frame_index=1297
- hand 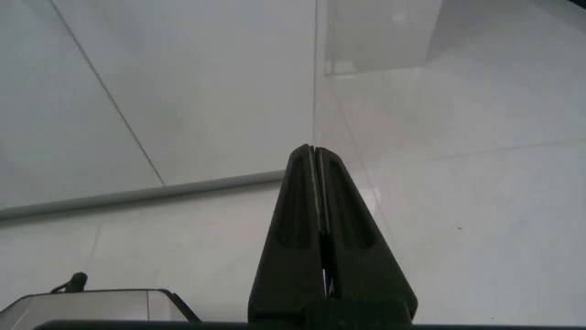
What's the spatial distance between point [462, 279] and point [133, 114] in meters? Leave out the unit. 0.779
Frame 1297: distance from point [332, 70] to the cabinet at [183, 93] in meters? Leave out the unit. 0.743
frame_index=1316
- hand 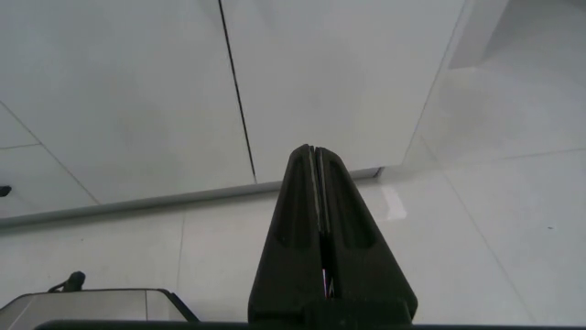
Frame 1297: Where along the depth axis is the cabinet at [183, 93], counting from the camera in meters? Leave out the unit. 0.532
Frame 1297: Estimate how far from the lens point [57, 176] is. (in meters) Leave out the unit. 0.656
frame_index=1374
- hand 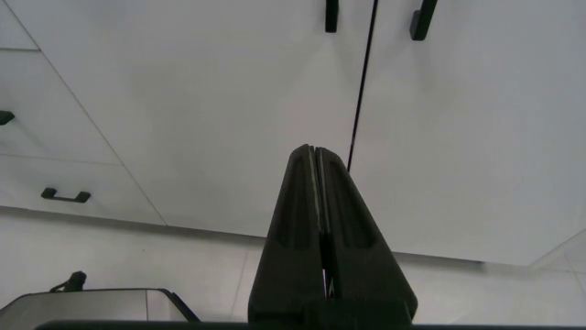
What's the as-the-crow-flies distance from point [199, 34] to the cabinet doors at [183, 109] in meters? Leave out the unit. 0.112
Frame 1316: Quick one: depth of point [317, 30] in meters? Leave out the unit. 0.445
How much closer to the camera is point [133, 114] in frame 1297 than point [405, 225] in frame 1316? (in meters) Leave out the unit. 0.195
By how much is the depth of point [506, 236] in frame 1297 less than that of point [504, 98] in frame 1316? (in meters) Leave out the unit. 0.317
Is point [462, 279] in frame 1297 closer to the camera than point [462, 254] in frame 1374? No.
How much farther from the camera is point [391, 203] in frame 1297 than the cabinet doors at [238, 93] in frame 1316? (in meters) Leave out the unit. 0.272
